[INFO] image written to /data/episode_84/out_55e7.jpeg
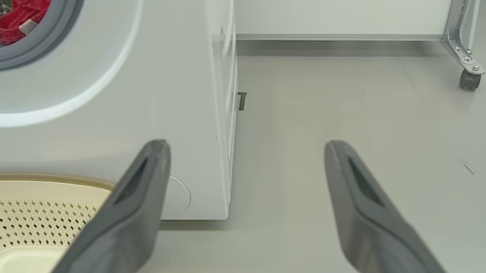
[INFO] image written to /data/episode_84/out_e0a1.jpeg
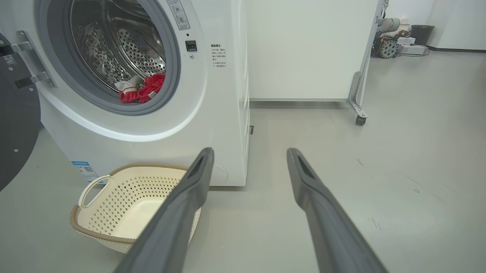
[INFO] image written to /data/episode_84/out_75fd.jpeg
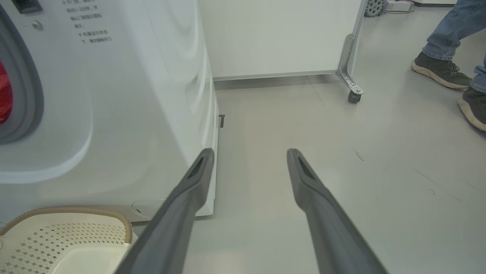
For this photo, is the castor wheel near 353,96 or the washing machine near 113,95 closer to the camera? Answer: washing machine
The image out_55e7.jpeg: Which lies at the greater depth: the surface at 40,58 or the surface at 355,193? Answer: surface at 40,58
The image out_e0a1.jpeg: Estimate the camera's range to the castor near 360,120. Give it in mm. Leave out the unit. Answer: 934
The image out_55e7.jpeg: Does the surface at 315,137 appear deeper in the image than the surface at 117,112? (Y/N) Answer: Y
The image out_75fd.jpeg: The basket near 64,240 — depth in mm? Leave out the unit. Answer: 413
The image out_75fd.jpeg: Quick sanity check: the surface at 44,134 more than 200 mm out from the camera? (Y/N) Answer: Y
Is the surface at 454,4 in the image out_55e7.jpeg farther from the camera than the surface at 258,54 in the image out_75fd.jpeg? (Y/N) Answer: Y
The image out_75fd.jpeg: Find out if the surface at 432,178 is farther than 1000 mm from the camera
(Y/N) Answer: N
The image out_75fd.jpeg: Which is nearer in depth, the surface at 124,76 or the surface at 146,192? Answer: surface at 124,76
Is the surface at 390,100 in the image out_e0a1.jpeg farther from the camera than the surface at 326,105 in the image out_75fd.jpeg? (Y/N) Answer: Y
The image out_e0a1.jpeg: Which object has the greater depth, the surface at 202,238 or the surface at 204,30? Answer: surface at 202,238
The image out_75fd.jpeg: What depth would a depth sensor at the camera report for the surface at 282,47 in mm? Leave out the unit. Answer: 758
